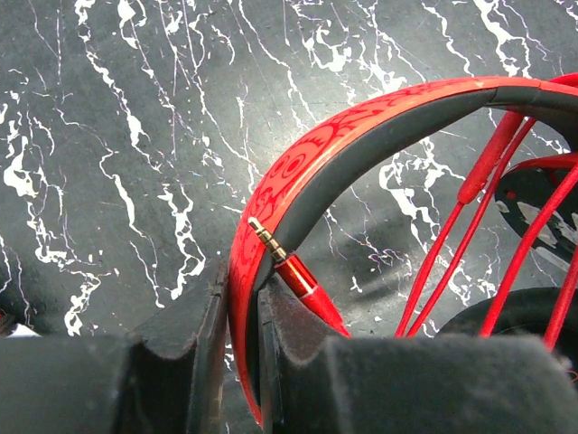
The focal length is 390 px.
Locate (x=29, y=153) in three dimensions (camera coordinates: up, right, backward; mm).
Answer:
(61, -248, -348)

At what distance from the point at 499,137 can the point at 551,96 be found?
0.033 meters

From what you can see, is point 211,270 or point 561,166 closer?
point 211,270

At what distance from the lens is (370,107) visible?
0.120 m

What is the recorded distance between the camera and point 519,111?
0.141m

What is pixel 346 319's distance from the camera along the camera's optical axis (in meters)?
0.351

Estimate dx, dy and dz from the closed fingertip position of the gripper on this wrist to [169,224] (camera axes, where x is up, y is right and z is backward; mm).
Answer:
(12, -91, -201)

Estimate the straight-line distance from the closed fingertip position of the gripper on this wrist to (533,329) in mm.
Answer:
134

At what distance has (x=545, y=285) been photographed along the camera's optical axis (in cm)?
35.6

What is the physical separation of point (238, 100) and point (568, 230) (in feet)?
0.859

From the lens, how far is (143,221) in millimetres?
349

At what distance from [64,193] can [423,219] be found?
0.328 meters

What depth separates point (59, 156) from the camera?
0.348m

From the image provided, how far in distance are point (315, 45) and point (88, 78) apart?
0.692ft

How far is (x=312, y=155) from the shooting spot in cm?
11.4

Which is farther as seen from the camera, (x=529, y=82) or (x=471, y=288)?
(x=471, y=288)

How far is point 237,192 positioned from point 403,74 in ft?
0.576

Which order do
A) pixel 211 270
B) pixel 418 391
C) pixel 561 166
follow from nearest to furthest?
pixel 418 391 < pixel 211 270 < pixel 561 166

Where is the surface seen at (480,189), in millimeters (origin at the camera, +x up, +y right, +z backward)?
(11, 78, -170)

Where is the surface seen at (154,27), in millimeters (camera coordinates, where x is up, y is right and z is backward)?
(174, -123, -347)

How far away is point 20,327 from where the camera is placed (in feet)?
1.082

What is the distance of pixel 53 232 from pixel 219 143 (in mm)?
180

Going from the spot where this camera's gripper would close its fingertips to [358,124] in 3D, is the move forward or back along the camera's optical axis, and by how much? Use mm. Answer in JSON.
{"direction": "back", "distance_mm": 35}

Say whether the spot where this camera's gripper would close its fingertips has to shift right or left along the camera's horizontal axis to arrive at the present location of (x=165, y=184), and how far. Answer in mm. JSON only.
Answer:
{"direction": "left", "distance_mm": 95}

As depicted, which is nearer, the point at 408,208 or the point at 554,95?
the point at 554,95

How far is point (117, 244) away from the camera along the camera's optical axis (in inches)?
13.74

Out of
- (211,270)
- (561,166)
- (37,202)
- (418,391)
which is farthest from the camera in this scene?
(37,202)
